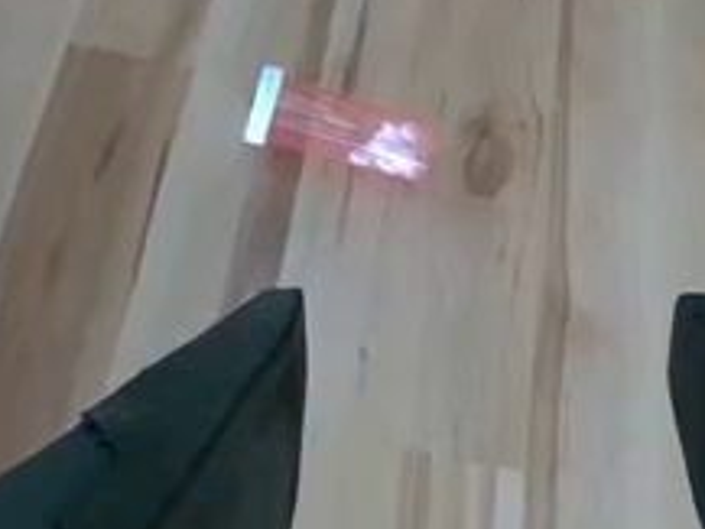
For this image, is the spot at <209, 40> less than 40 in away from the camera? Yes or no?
Yes

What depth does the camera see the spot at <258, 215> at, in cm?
35.3 cm

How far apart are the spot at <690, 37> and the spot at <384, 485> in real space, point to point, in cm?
22.4 cm

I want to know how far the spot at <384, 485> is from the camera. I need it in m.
0.328 m

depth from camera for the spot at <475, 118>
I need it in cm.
38.3 cm

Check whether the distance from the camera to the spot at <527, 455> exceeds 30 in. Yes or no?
No

